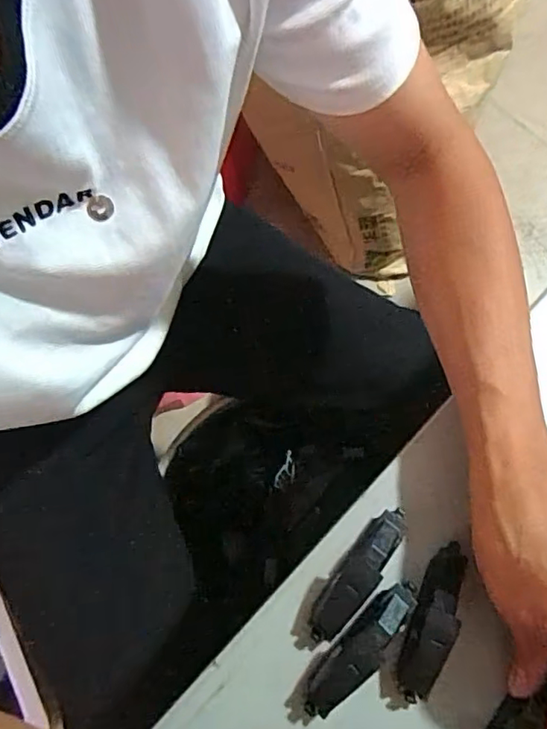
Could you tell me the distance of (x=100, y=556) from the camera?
45.0cm

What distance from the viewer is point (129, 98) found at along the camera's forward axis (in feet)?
0.813

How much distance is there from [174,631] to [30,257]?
0.330m

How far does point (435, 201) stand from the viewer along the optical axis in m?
0.333

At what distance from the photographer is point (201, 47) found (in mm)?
232

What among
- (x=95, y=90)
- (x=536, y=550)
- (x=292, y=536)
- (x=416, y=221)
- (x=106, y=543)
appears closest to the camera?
(x=95, y=90)

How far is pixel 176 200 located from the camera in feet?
0.924

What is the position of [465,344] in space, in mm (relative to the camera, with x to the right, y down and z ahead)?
(108, -11, 317)

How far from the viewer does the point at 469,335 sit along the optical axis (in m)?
0.316

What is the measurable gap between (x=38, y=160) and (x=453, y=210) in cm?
22.6

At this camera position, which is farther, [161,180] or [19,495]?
[19,495]

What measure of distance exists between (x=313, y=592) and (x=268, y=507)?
0.227 metres

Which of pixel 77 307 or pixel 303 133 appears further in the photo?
pixel 303 133

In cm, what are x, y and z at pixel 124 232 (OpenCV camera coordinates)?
(-7.4, -6.6, 28.0)

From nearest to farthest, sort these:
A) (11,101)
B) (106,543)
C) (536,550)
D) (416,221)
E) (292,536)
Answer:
(11,101) → (536,550) → (416,221) → (106,543) → (292,536)

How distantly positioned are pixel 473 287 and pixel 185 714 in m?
0.275

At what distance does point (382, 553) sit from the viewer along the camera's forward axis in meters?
0.303

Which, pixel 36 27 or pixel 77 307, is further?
pixel 77 307

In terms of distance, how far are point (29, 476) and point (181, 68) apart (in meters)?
0.353

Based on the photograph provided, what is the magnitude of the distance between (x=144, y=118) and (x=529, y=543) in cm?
26.8

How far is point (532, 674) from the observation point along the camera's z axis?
0.935ft

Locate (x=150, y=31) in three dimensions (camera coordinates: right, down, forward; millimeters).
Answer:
(-50, -134, 228)

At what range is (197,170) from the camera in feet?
0.899
